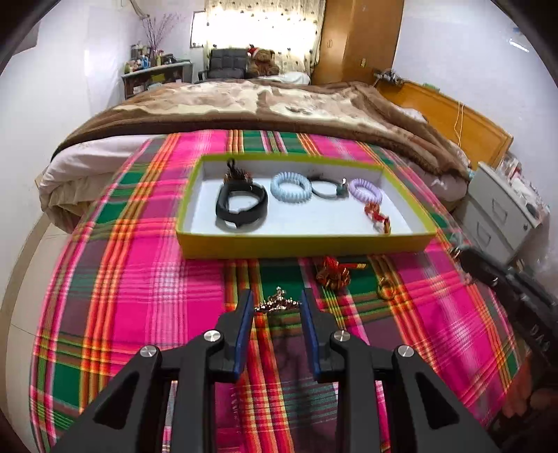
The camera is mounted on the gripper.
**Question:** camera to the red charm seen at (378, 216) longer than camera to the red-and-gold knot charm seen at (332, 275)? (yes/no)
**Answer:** yes

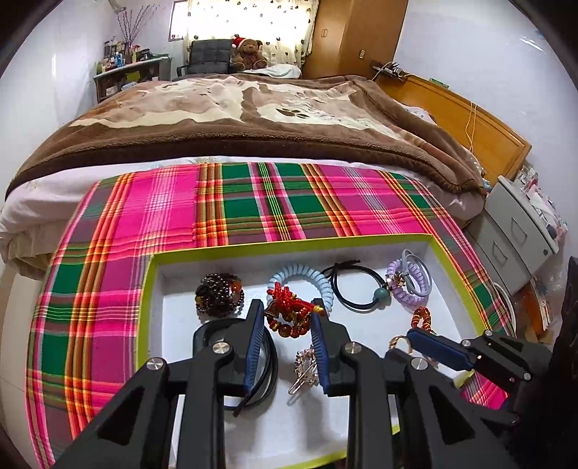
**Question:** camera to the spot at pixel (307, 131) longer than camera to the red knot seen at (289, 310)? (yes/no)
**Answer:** yes

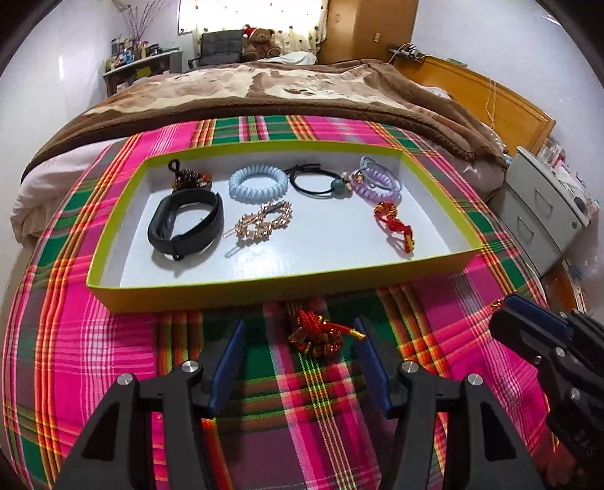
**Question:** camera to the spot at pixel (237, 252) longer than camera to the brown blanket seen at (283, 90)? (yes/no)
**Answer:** no

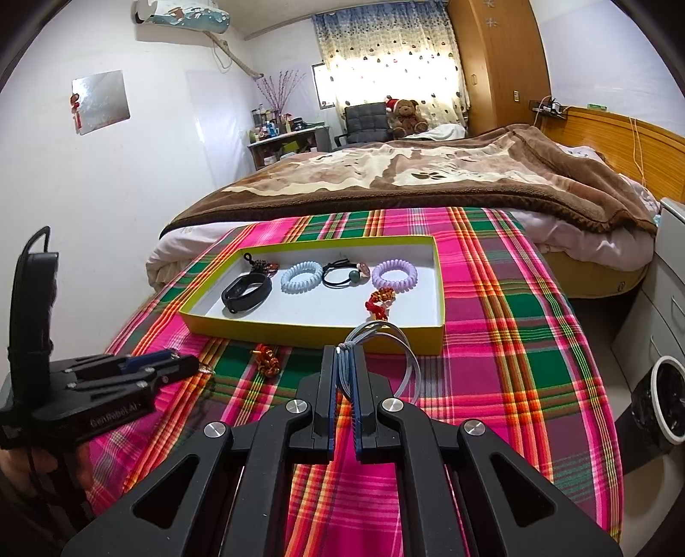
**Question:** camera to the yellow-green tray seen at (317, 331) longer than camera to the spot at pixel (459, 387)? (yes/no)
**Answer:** yes

